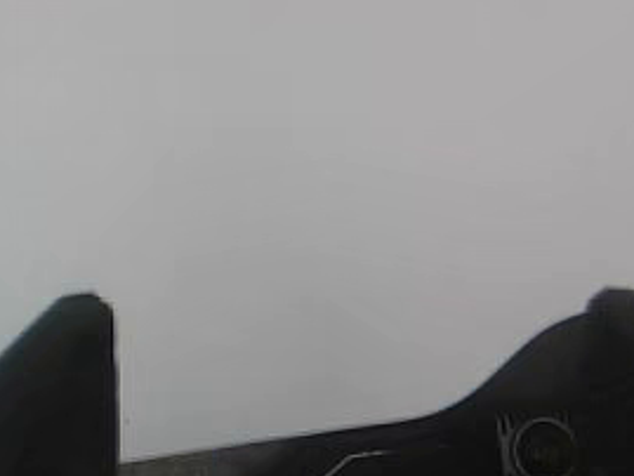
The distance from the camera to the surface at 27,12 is 14.3 inches.
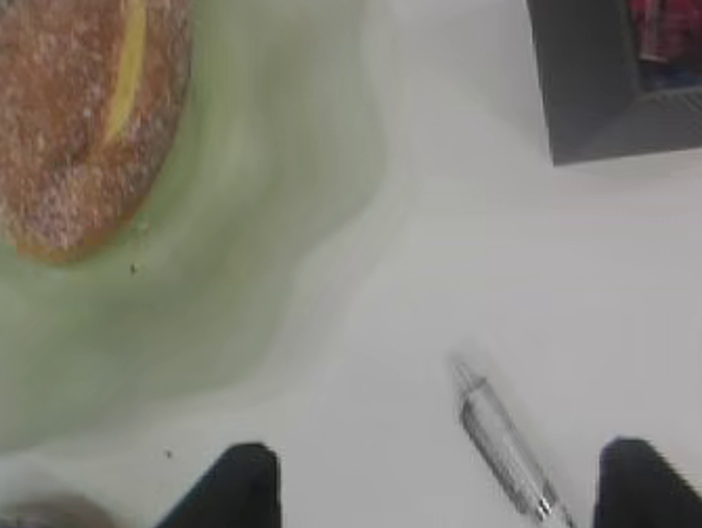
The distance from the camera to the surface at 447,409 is 14.4 inches.
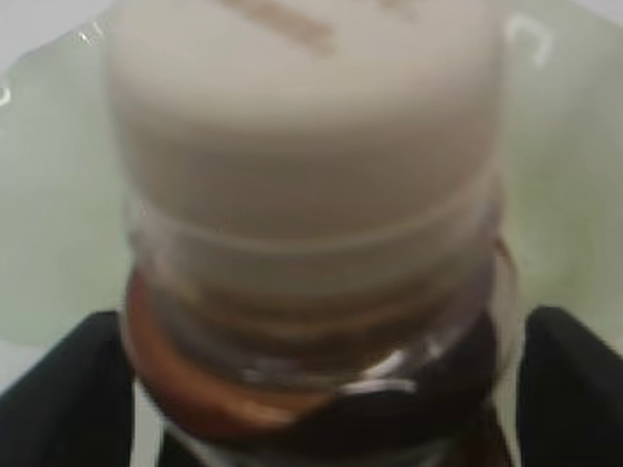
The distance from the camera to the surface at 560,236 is 10.8 inches.
